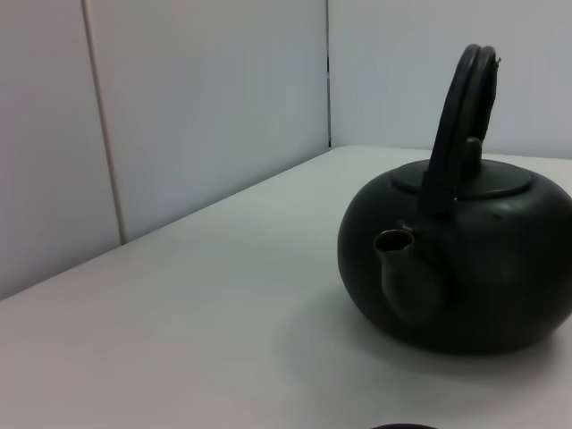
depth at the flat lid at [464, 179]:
28.1 centimeters
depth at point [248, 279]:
39.7 centimeters
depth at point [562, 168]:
62.1 centimeters
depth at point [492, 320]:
26.2 centimeters
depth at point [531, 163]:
65.1 centimeters
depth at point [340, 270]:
31.4 centimeters
